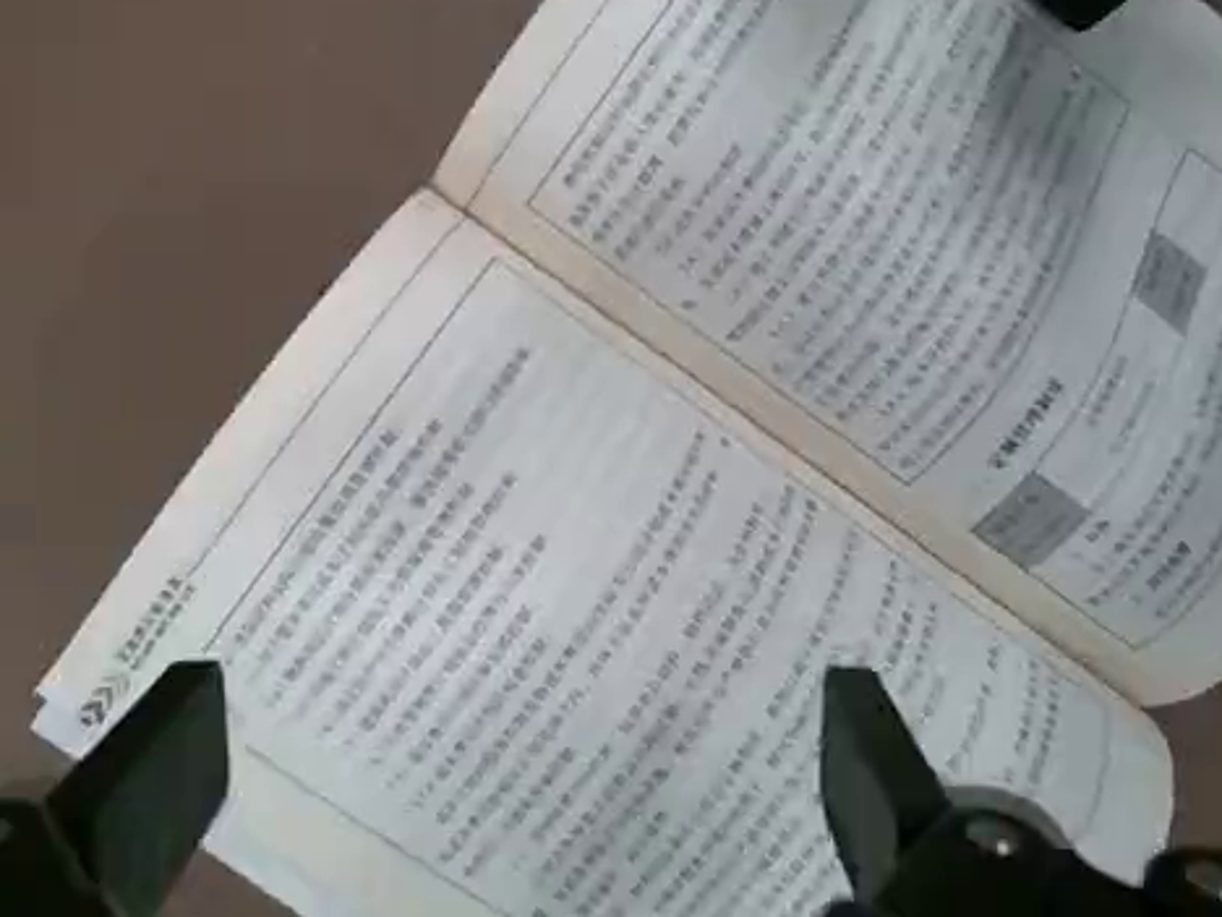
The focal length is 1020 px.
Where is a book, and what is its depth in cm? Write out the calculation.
Location: (831, 309)
Edge pixels: (411, 200), (1171, 772)
Span in the image = sqrt((1171 - 411)^2 + (772 - 200)^2) = 951 px
Real span: about 23.9 cm
Distance = focal length * real span / span in the image = 1020 * 23.9 / 951 = 25.6 cm
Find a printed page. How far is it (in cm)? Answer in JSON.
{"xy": [1064, 291], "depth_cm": 25.1}
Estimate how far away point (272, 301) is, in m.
0.25
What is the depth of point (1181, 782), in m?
0.28
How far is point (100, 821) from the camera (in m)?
0.11
